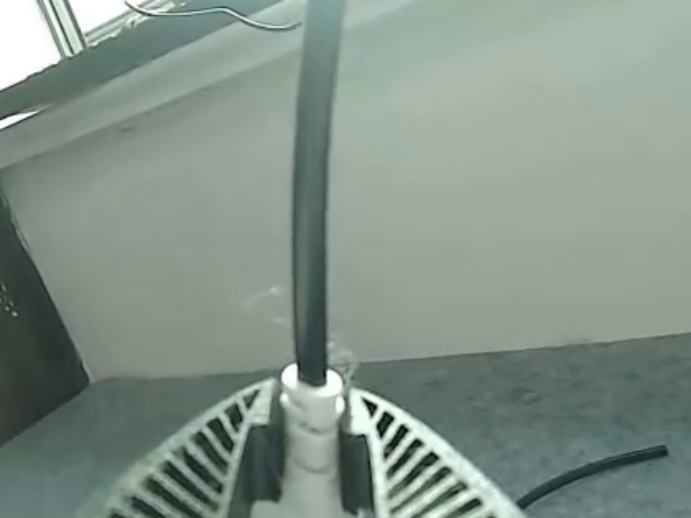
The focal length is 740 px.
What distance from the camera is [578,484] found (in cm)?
35.1

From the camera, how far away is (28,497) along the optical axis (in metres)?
0.568

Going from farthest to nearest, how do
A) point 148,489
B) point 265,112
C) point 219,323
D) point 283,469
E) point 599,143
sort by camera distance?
point 219,323
point 265,112
point 599,143
point 283,469
point 148,489

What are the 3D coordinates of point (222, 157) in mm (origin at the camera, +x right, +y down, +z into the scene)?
(-93, -78, 566)

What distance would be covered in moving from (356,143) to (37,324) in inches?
16.78

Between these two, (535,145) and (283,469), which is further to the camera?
(535,145)

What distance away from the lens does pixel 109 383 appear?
76.6 cm

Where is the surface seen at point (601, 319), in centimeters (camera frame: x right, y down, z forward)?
(16.2, 3.9, 46.9)

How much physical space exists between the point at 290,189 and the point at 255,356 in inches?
6.62

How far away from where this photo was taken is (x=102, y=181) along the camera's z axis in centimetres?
64.2

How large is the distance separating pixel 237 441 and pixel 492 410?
362 mm

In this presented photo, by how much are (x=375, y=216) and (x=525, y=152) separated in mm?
118

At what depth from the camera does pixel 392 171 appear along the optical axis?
1.632 feet

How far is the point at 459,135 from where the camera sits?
462 millimetres

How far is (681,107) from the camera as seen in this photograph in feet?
1.294

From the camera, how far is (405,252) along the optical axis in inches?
20.46

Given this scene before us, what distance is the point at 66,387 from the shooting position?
764 mm

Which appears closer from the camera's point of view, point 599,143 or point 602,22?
point 602,22

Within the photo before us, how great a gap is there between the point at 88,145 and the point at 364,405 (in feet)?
1.882

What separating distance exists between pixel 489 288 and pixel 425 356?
0.269 ft

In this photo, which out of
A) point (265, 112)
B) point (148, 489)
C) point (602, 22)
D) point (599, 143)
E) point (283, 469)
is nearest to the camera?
point (148, 489)

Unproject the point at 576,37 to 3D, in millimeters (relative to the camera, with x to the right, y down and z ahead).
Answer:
(126, -121, 405)

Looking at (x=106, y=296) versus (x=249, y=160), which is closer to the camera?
(x=249, y=160)
